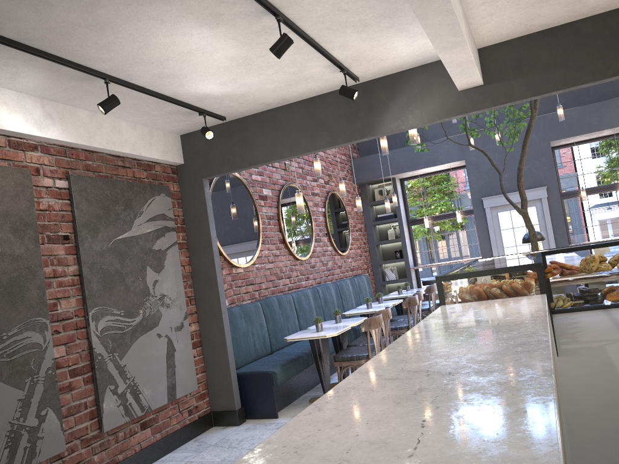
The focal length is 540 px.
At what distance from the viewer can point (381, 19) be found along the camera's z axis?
140 inches

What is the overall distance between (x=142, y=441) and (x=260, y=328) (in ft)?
6.63

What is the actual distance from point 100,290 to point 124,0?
2339mm

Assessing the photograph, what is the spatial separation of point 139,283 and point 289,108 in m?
2.11

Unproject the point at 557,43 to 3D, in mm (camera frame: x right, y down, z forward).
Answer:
(1918, -1503, 4154)

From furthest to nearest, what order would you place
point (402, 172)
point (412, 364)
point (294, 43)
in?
point (402, 172) → point (294, 43) → point (412, 364)

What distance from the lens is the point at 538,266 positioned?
256 cm

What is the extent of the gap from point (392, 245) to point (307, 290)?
167 inches

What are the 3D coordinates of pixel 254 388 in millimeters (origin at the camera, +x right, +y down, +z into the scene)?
(-562, 1543, 5449)

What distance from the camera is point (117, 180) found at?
4.69m

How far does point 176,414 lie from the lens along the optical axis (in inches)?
196

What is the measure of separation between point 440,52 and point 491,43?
1073 mm

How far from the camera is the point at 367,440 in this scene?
890mm

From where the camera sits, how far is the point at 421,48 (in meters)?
4.18

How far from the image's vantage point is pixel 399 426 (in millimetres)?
936

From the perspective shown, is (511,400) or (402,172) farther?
(402,172)

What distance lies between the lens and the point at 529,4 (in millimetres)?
3692

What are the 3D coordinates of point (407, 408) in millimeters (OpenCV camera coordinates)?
(189, 332, 1036)

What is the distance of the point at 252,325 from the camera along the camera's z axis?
6099 millimetres

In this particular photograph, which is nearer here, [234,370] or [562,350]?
[562,350]

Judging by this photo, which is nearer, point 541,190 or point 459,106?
point 459,106

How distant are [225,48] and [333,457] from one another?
330cm

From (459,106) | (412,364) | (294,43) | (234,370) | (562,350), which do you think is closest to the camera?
(412,364)
